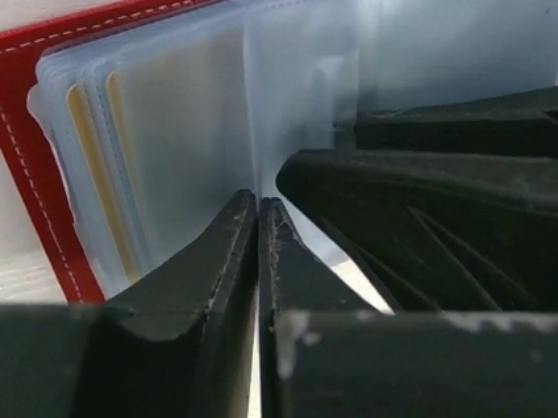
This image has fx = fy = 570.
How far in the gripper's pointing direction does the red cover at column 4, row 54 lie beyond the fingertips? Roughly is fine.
8mm
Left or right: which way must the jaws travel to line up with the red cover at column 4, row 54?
left
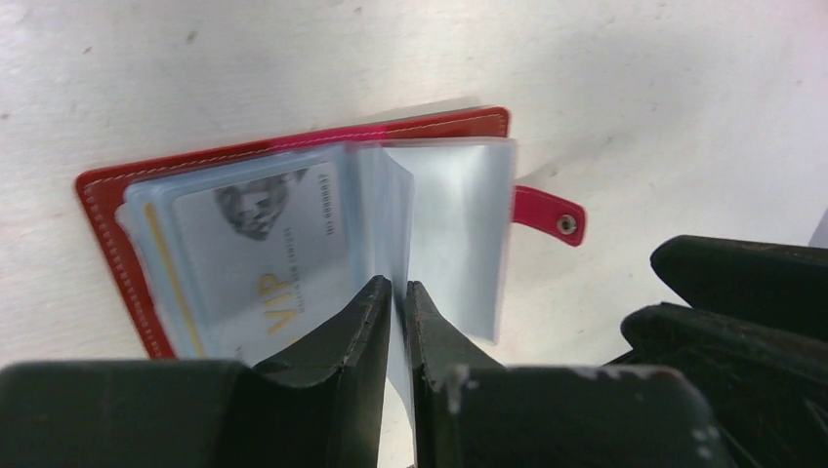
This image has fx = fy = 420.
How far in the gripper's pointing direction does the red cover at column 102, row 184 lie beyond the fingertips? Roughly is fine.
11mm
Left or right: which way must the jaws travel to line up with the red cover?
left
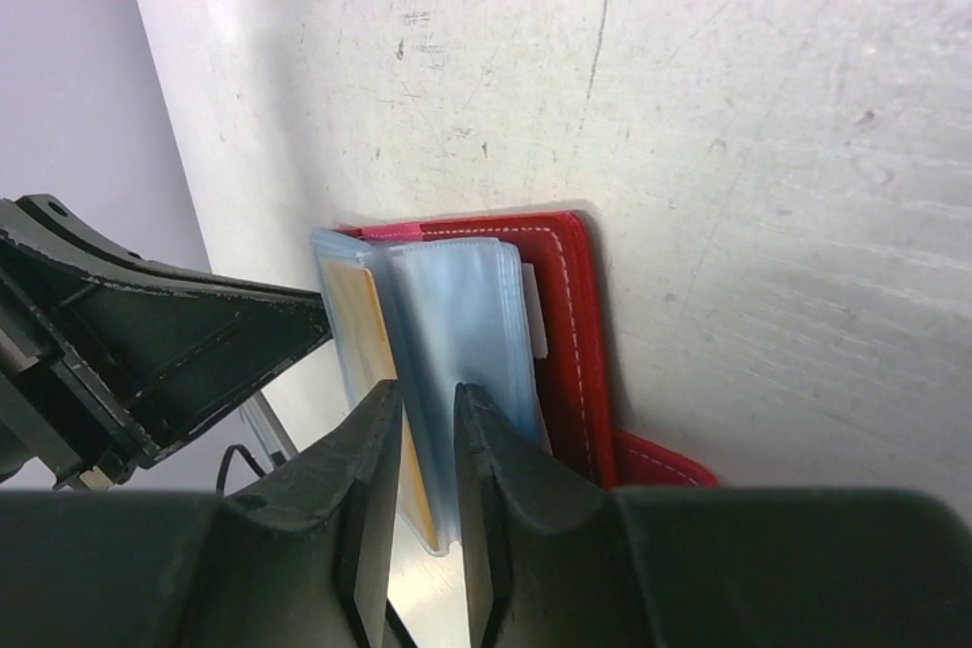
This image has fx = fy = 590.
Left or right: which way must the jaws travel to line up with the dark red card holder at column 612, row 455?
right
